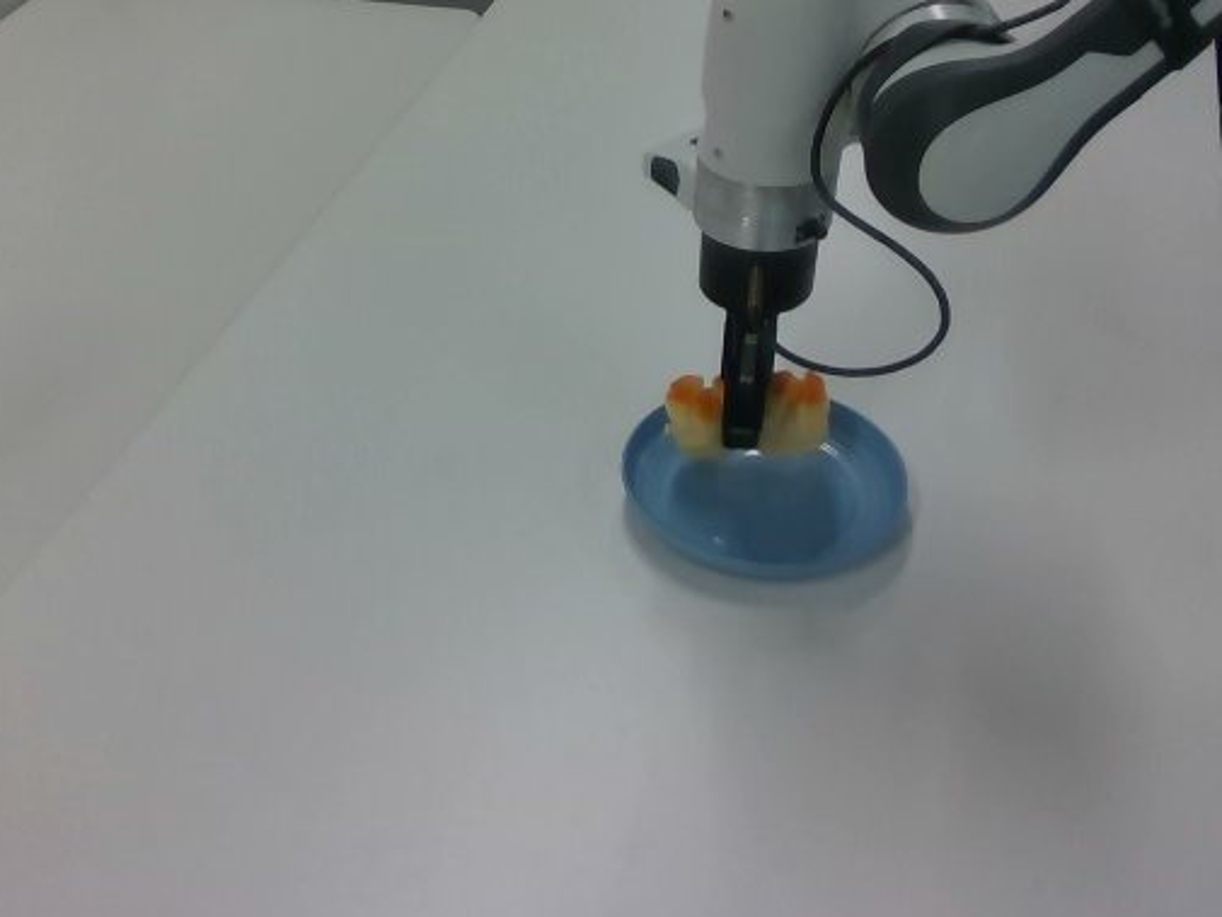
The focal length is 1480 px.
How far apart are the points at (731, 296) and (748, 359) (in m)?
0.04
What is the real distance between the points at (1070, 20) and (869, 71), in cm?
11.4
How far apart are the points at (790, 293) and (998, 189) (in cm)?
18.4
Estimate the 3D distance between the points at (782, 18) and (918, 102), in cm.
9.3
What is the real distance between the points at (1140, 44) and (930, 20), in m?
0.12
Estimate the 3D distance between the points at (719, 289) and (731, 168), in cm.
9.5
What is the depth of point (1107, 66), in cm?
75.0
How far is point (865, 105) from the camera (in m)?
0.83
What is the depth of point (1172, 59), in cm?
75.4
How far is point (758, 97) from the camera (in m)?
0.84
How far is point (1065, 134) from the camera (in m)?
0.77
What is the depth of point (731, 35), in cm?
83.5
